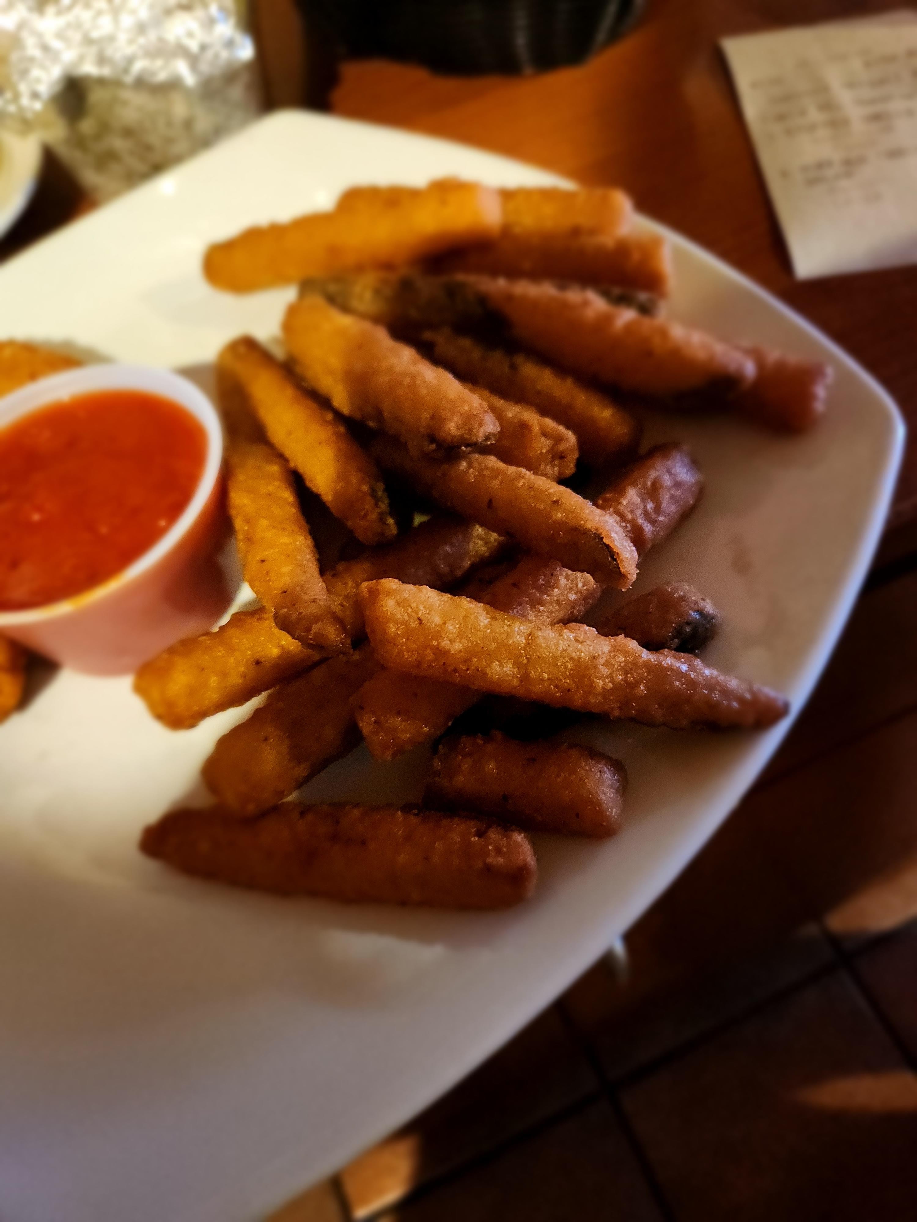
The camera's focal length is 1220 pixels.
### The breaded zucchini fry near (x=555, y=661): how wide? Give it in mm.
19 millimeters.

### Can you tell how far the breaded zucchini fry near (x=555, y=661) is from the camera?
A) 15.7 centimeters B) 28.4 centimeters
B)

